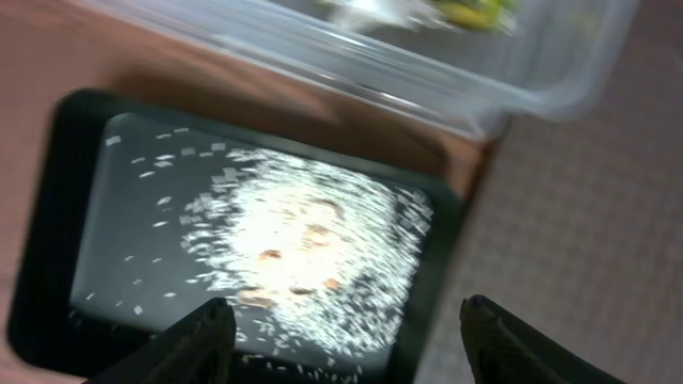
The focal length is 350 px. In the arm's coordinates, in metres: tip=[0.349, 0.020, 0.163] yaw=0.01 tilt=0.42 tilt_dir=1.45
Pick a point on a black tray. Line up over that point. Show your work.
Black tray: pixel (67, 337)
Spot straight below the gripper: (329, 228)
Gap right in the image ~ -0.194 m
Gap up in the image ~ -0.083 m
Image right, in the arm's axes = (cos(yaw), sin(yaw)) = (cos(0.01), sin(0.01)) = (1.000, 0.010)
Image up, in the arm's axes = (-sin(yaw), cos(yaw)) = (-0.010, 1.000)
Move = gap right * image right + gap up * image up = -0.194 * (1.000, 0.010) + (-0.083) * (-0.010, 1.000) = (-0.193, -0.085) m
Target = tip + move = (0.349, 0.020) + (-0.193, -0.085) = (0.156, -0.065) m
Distance to move = sqrt((-0.193)**2 + (-0.085)**2) = 0.211 m
Lined up already (within 0.02 m)? 0.211 >= 0.02, so no
